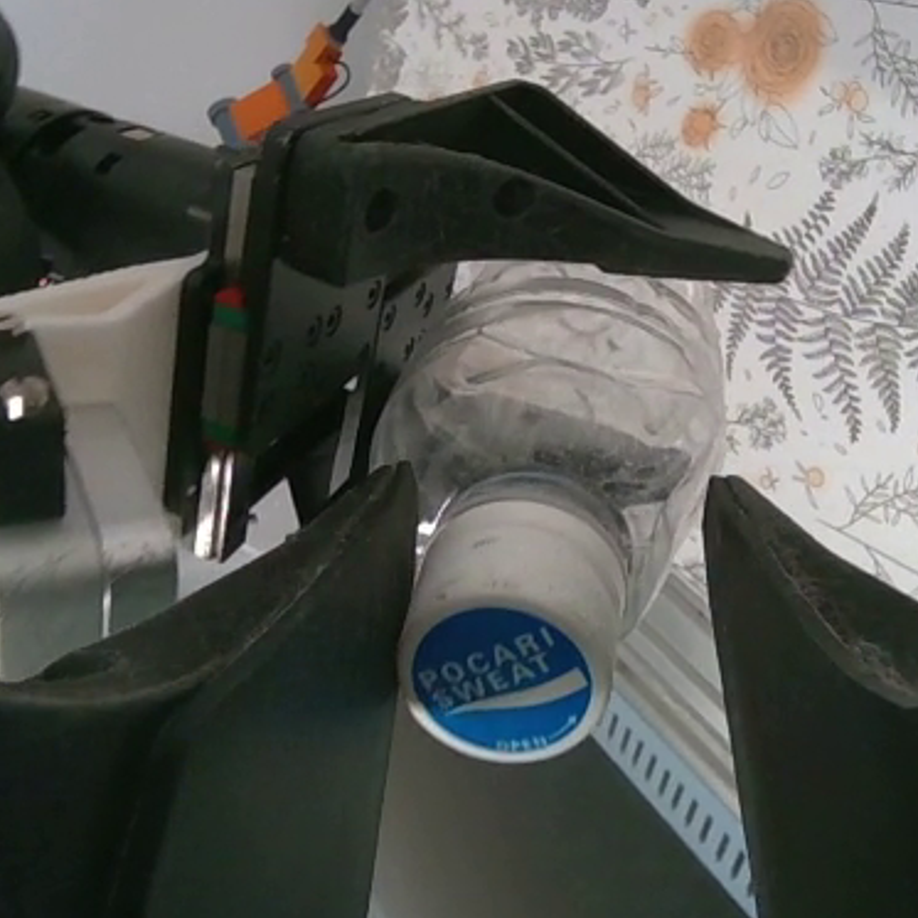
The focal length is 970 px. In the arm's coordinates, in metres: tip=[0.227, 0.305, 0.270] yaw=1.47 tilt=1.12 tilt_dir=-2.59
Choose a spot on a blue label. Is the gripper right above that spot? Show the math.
Blue label: at (503, 680)
Spot straight below the gripper: (559, 487)
Offset right in the picture ~ 0.017 m, ignoring height (the point only appears left of the landing spot because of the viewpoint)
Offset up in the picture ~ -0.019 m
Picture right, in the arm's axes = (cos(yaw), sin(yaw)) = (cos(1.47), sin(1.47)) = (0.101, 0.995)
Picture up, in the arm's axes = (-sin(yaw), cos(yaw)) = (-0.995, 0.101)
Move = offset right * picture right + offset up * picture up = 0.017 * (0.101, 0.995) + (-0.019) * (-0.995, 0.101) = (0.021, 0.015) m
New position = tip + move = (0.227, 0.305) + (0.021, 0.015) = (0.248, 0.320) m
Length of the move = sqrt(0.021**2 + 0.015**2) = 0.026 m
Lined up (within 0.02 m)? 0.026 >= 0.02, so no
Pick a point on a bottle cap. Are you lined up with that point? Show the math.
Bottle cap: at (520, 599)
Spot straight below the gripper: (559, 487)
Offset right in the picture ~ 0.021 m, ignoring height (the point only appears left of the landing spot because of the viewpoint)
Offset up in the picture ~ -0.008 m
Picture right, in the arm's axes = (cos(yaw), sin(yaw)) = (cos(1.47), sin(1.47)) = (0.101, 0.995)
Picture up, in the arm's axes = (-sin(yaw), cos(yaw)) = (-0.995, 0.101)
Move = offset right * picture right + offset up * picture up = 0.021 * (0.101, 0.995) + (-0.008) * (-0.995, 0.101) = (0.010, 0.020) m
New position = tip + move = (0.227, 0.305) + (0.010, 0.020) = (0.237, 0.325) m
Length of the move = sqrt(0.010**2 + 0.020**2) = 0.022 m
Lined up (within 0.02 m)? 0.022 >= 0.02, so no
